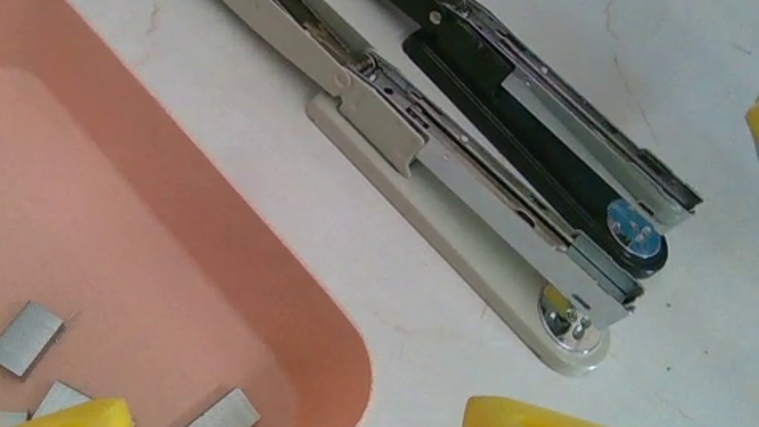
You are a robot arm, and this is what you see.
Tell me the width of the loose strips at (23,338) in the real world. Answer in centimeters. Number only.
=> 1.3
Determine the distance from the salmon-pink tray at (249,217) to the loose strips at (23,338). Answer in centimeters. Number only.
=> 7.4
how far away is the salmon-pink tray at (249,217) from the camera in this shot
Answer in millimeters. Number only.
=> 182
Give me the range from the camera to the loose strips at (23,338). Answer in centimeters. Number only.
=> 17.9
